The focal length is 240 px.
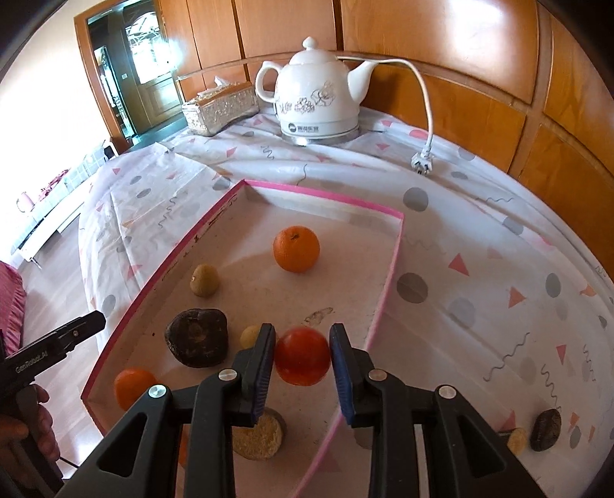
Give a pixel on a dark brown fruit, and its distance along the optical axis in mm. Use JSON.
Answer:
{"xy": [198, 339], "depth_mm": 153}

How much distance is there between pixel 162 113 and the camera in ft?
9.573

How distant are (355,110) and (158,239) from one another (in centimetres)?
37.3

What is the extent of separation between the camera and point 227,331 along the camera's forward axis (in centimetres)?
18.2

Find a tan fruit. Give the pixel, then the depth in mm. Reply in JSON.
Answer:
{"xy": [205, 281], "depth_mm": 191}

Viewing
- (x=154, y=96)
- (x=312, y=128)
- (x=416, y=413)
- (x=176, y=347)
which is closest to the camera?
(x=416, y=413)

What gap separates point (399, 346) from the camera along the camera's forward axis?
0.540 feet

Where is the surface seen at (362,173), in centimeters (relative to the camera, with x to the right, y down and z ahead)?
(7.4, -11.6, 27.0)

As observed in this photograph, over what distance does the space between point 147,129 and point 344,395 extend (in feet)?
15.211

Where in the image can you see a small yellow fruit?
(250, 336)

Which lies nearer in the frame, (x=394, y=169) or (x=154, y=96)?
(x=394, y=169)

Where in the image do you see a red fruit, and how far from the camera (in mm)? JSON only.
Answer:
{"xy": [303, 356], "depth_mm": 104}

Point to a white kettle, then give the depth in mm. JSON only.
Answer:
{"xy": [319, 96], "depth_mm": 297}

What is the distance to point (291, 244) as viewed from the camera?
7.39 inches

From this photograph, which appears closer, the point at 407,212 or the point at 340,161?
the point at 407,212

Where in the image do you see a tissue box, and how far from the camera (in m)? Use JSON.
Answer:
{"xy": [221, 109], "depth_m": 0.455}

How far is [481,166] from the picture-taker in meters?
0.276

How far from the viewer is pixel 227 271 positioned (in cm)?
21.9

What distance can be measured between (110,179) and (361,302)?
66.0 cm

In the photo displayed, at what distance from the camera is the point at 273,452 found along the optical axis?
0.346ft

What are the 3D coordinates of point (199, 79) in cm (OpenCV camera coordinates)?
(-48.2, -88.1, 76.2)

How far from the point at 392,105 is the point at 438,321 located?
405mm

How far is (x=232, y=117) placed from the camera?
48.9 centimetres
